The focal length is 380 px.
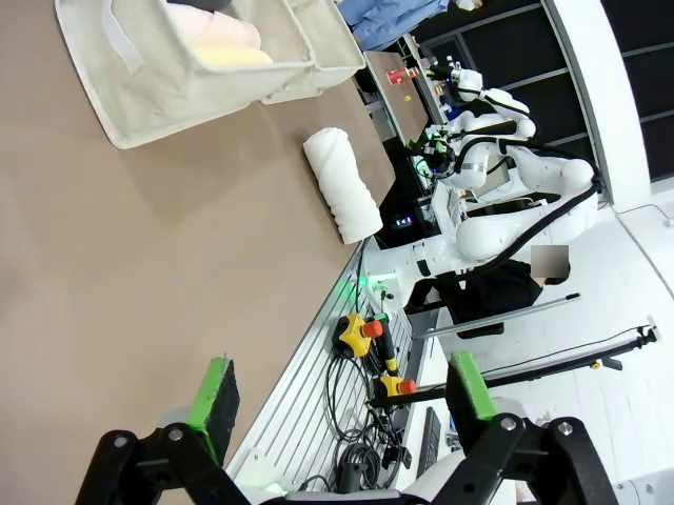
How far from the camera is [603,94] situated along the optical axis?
311.9 cm

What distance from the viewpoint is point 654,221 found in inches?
126.57

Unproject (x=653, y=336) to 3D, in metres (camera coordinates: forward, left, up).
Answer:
(0.563, -0.635, -0.155)

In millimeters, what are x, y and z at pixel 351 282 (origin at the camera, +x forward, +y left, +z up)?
(1020, -40, -64)

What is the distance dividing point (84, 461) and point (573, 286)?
3971 millimetres

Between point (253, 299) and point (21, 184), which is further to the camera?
point (253, 299)

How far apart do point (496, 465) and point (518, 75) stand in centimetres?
457.2

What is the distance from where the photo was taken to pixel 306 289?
1.860 ft

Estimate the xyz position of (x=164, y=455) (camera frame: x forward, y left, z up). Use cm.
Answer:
(8.5, 4.6, -5.2)

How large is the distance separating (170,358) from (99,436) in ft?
0.350

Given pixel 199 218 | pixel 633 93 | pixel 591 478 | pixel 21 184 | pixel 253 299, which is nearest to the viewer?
pixel 591 478

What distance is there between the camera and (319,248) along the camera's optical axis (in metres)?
0.632

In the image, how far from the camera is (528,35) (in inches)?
131.57

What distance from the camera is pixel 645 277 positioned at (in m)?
2.794

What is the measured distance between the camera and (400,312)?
4.077 feet

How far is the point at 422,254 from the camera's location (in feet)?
3.388

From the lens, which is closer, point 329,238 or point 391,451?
point 329,238

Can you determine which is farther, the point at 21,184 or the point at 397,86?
the point at 397,86

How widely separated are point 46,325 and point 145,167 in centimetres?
19.7

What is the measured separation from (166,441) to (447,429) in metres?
1.354

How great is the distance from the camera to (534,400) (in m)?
2.622

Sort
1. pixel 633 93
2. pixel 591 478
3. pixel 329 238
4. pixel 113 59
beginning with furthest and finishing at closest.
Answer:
1. pixel 633 93
2. pixel 329 238
3. pixel 113 59
4. pixel 591 478

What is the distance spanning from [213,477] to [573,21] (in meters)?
4.568
